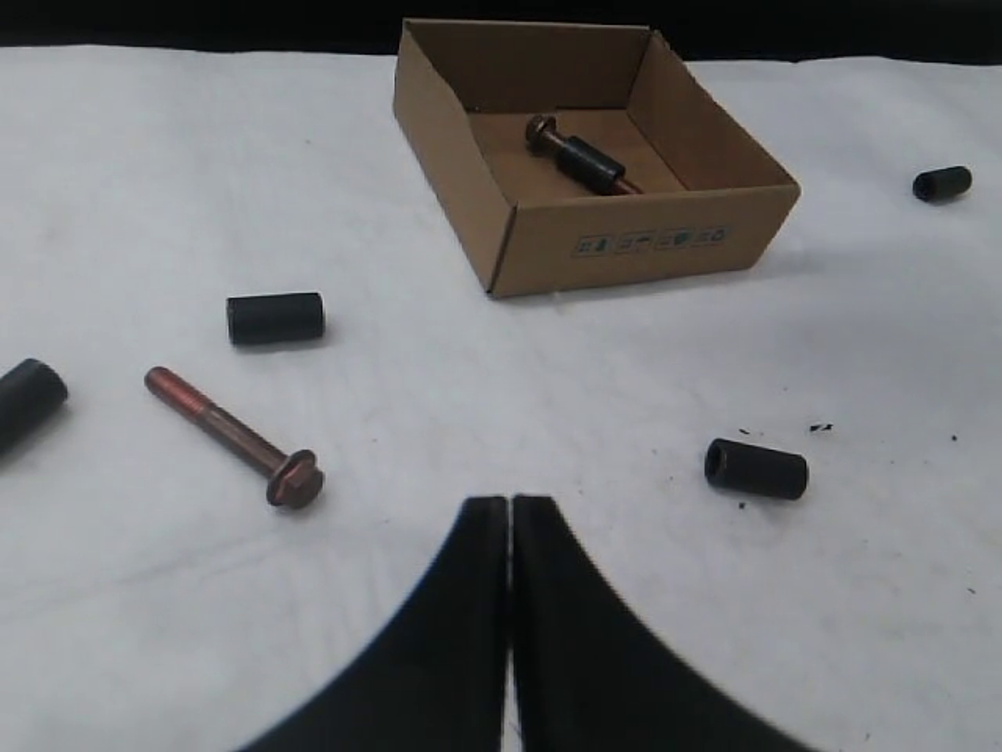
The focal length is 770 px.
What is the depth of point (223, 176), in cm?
34.1
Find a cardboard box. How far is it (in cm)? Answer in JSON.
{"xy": [475, 79], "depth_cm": 40.5}
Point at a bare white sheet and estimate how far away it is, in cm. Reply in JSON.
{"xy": [176, 614], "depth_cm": 21.5}
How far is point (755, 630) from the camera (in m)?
0.253
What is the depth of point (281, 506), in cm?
24.3
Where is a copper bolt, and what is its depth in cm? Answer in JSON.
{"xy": [544, 140], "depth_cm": 40.6}
